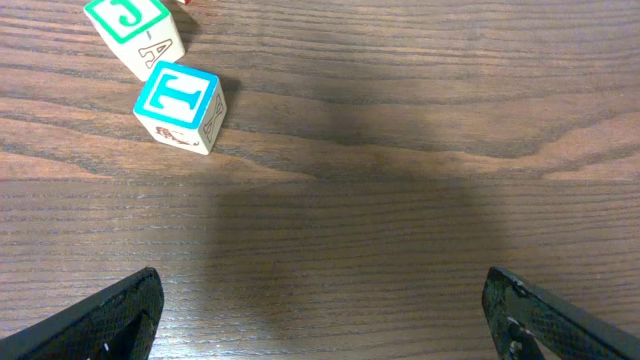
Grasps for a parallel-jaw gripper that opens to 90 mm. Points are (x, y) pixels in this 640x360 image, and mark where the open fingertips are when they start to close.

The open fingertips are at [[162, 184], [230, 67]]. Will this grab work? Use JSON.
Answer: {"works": true}

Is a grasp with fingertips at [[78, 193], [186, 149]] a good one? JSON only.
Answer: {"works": false, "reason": "finger_hits_object"}

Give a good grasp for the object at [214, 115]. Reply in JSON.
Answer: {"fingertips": [[105, 146], [264, 92]]}

